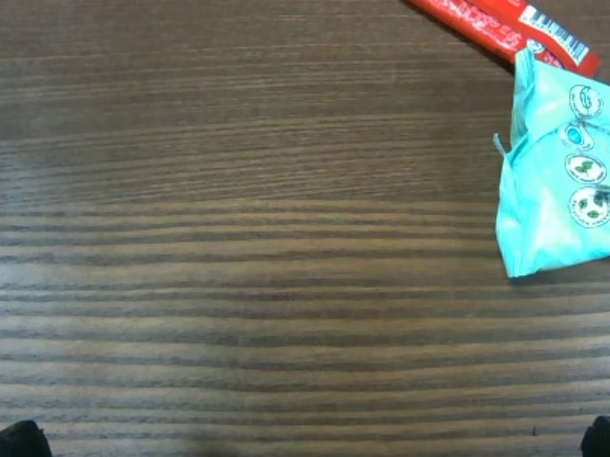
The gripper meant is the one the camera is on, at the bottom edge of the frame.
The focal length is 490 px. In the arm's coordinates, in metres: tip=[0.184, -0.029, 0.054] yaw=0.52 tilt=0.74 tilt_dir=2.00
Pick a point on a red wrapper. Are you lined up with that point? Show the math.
Red wrapper: pixel (500, 23)
Going straight down, the gripper lands at: (306, 433)
Offset right in the image ≈ 0.077 m
Offset up in the image ≈ 0.165 m
Image right, in the arm's axes = (cos(yaw), sin(yaw)) = (cos(0.52), sin(0.52)) = (0.868, 0.497)
Image up, in the arm's axes = (-sin(yaw), cos(yaw)) = (-0.497, 0.868)
Move = offset right × image right + offset up × image up = 0.077 × (0.868, 0.497) + 0.165 × (-0.497, 0.868) = (-0.015, 0.181) m
Goal = tip + move = (0.184, -0.029) + (-0.015, 0.181) = (0.169, 0.152) m
Length of the move = √((-0.015)² + 0.181²) = 0.182 m
Lined up (within 0.02 m)? 0.182 ≥ 0.02, so no
